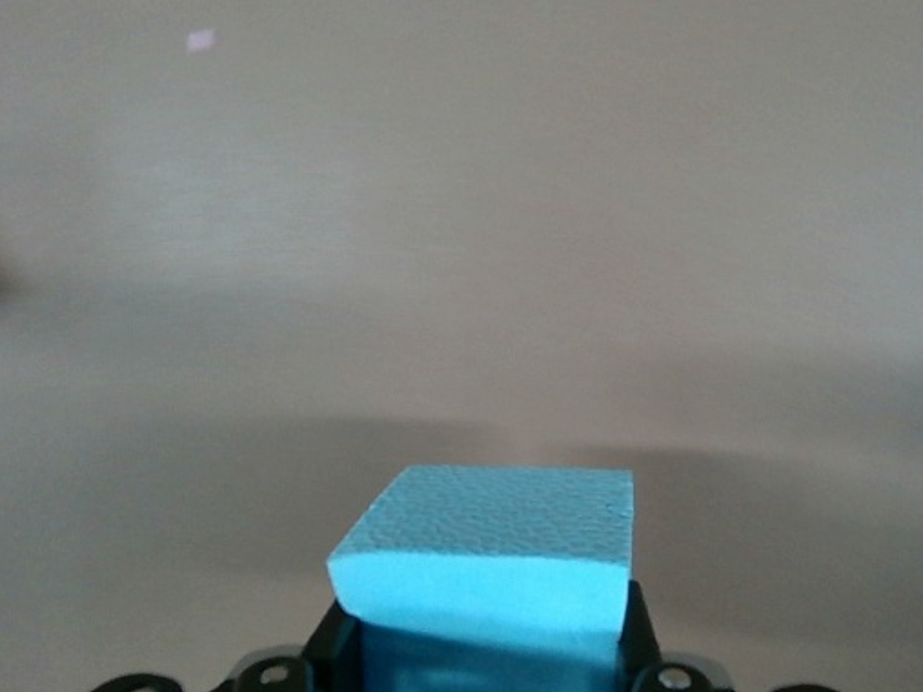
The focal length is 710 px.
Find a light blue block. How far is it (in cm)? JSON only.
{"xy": [485, 576], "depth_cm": 13.0}
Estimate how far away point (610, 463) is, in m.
0.288
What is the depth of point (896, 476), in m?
0.281
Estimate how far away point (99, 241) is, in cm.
29.1
